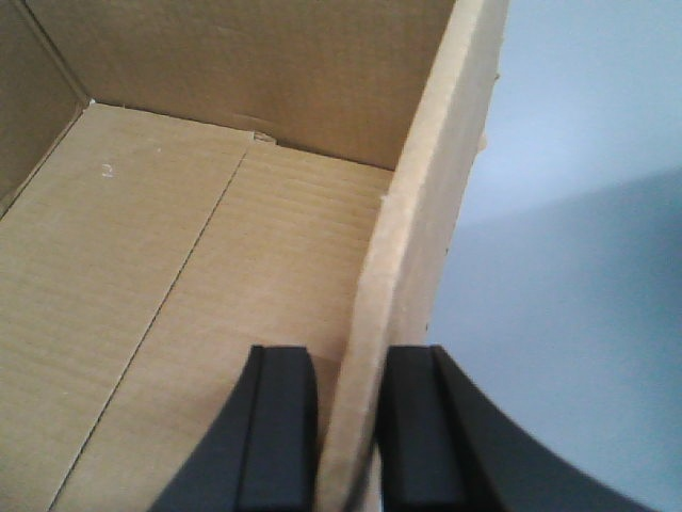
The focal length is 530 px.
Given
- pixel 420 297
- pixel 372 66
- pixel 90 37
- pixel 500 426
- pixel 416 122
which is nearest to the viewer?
pixel 500 426

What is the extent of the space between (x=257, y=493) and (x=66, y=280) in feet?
0.971

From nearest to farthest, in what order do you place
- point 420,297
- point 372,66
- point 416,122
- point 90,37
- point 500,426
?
point 500,426 → point 416,122 → point 420,297 → point 372,66 → point 90,37

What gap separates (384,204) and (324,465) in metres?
0.048

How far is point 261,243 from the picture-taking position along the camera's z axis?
0.320 meters

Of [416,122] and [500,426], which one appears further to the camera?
[416,122]

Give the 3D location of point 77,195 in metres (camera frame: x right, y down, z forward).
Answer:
(-0.176, -0.029, 0.355)

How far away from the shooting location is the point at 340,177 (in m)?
0.340

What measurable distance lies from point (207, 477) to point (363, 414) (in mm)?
27

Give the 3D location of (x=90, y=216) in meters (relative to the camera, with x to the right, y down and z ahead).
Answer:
(-0.162, -0.015, 0.345)

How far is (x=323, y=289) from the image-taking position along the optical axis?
302mm

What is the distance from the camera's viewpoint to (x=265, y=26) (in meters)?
0.271

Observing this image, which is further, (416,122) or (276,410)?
(416,122)

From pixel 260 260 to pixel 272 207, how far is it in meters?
0.038

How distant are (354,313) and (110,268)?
268 millimetres

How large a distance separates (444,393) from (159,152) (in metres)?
0.320

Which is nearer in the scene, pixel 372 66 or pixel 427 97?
pixel 427 97

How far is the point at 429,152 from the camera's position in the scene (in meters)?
0.107

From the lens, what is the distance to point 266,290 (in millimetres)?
304

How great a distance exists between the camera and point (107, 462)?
0.270 meters

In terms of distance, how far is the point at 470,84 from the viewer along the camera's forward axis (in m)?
0.139

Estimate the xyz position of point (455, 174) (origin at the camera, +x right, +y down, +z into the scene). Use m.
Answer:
(0.036, -0.020, 0.164)

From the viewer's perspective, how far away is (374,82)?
0.917 feet
